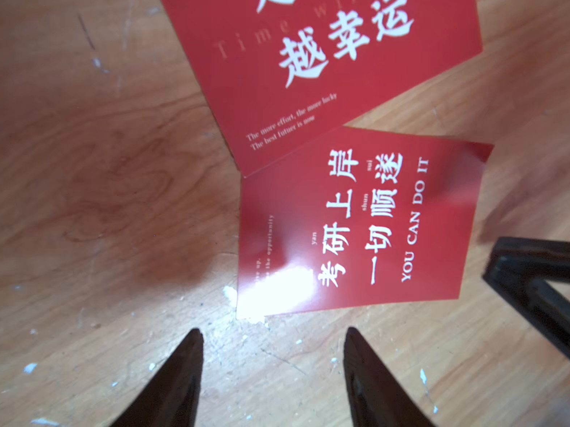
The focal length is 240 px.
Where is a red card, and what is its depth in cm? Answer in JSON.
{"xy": [357, 214], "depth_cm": 13.2}
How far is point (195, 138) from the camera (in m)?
0.10
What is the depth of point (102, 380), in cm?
11.1
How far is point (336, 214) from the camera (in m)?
0.13
